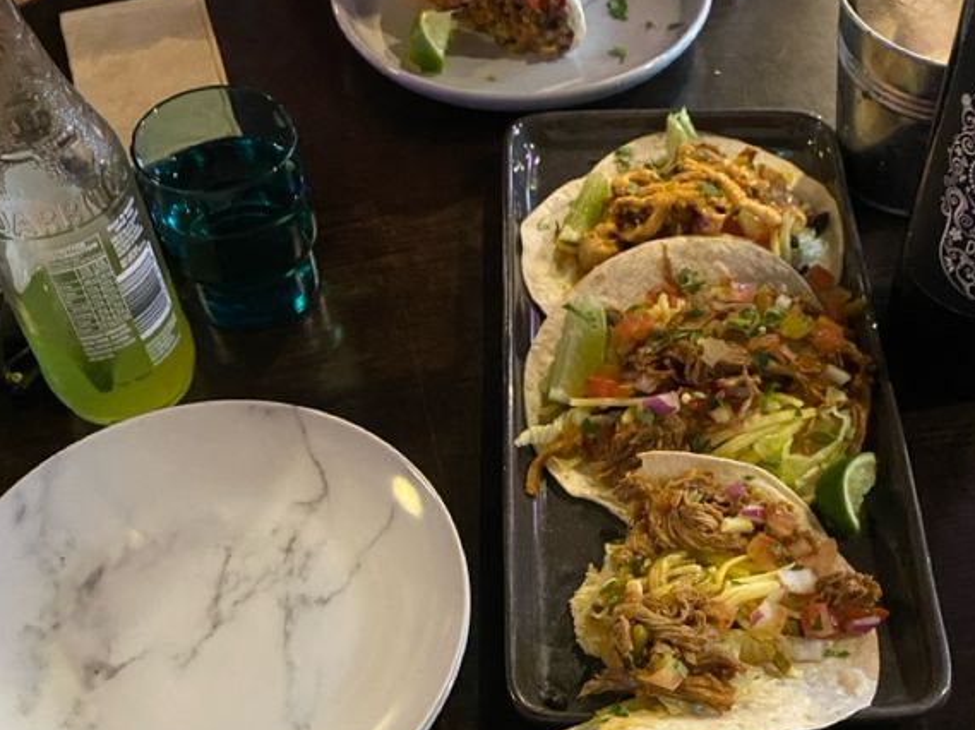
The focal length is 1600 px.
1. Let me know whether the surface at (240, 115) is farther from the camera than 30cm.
yep
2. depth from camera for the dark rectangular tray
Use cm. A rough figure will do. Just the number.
68
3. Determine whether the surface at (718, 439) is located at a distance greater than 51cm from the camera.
yep
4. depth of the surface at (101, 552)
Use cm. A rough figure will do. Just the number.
64
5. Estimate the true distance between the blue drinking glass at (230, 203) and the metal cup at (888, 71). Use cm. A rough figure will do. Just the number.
30
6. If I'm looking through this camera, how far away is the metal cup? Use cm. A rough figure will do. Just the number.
72
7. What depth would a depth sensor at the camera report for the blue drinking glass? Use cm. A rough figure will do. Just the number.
71
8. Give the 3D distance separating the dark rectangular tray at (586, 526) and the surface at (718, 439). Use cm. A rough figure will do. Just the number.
7
